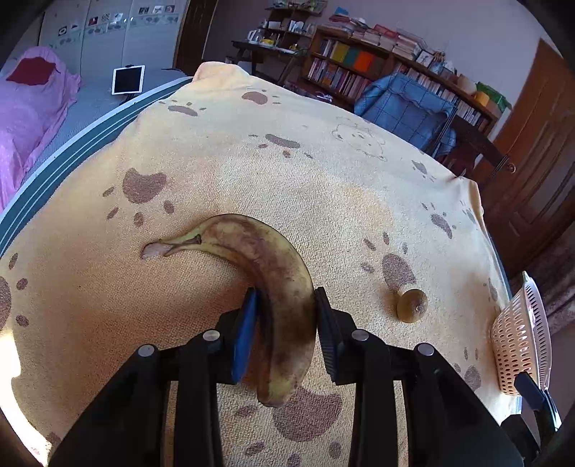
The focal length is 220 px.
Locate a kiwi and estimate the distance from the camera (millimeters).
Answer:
[412,305], 141 millimeters

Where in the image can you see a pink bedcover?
(29, 108)

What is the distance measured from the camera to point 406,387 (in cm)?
5.6

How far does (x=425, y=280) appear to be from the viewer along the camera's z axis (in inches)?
7.39

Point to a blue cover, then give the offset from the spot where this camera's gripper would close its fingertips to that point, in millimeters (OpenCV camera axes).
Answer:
(406,108), offset (707, -787, 859)

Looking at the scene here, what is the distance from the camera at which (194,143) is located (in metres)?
0.196

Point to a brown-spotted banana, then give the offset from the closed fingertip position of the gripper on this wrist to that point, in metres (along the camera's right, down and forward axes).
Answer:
(273, 273), offset (-0.006, -0.015, -0.014)

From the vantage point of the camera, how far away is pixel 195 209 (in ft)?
0.508

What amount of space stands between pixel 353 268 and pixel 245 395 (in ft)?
0.399

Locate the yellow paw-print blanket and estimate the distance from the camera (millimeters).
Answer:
(323, 187), 207 millimeters

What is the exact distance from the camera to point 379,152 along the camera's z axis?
1.046 feet

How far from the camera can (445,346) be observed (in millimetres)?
148

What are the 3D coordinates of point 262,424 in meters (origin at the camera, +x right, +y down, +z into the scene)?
(-0.012, 0.101, 0.087)

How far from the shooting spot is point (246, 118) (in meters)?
0.260

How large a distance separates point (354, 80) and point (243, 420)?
1.941 meters

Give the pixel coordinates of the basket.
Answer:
(518, 345)

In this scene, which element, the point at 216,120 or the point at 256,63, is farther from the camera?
the point at 256,63

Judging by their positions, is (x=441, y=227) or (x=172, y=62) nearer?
(x=441, y=227)

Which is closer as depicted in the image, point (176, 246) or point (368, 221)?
point (176, 246)

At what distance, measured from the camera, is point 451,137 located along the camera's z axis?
33.87 inches

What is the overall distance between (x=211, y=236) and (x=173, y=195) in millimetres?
57

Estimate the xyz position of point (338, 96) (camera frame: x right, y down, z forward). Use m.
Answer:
(0.428, -1.133, 1.488)

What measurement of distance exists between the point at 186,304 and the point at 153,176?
11.6 centimetres
